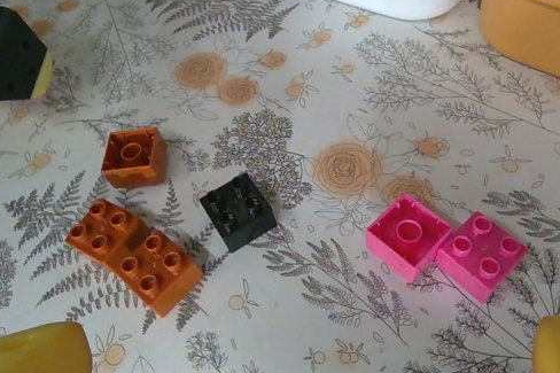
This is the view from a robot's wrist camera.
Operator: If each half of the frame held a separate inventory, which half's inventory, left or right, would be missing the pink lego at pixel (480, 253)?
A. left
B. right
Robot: A
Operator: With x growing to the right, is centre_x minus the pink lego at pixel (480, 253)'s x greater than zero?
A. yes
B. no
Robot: B
